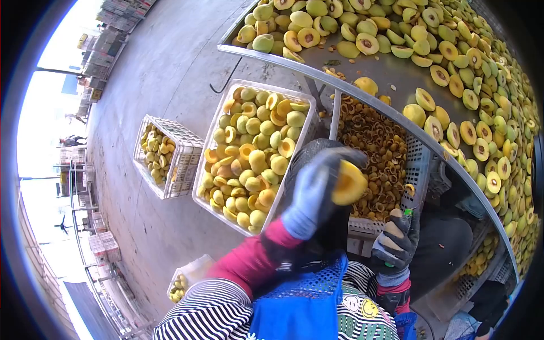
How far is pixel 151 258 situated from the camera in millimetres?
1307

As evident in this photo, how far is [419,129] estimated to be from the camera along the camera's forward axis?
258mm

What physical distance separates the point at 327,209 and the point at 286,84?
0.757 m

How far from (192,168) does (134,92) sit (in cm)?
166.2

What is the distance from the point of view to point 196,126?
1.014 m

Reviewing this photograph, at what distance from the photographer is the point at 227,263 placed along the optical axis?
27.4 cm

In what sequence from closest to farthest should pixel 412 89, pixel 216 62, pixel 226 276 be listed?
1. pixel 226 276
2. pixel 412 89
3. pixel 216 62

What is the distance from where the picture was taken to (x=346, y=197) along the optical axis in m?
0.228

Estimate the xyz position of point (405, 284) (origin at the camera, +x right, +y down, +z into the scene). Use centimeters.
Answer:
(24.6, 21.5, 22.2)

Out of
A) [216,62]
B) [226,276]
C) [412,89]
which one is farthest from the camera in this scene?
[216,62]

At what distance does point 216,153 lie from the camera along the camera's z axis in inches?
25.51

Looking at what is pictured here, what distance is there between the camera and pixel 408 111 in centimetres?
28.8

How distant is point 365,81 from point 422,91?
0.150m

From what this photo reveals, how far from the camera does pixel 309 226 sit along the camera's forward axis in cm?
23.8

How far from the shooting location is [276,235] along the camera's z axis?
0.254 m

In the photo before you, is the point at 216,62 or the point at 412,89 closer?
the point at 412,89

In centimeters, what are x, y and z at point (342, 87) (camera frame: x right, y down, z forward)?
(12.6, -17.5, 30.2)

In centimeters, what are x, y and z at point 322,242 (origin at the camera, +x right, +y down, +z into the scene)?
(7.5, 12.0, 28.8)

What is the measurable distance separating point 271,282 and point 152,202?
56.73 inches

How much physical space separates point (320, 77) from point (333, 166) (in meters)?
0.226

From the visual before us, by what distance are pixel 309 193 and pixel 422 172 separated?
1.528 feet

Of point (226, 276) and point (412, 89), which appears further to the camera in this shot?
point (412, 89)

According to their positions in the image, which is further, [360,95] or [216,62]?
[216,62]
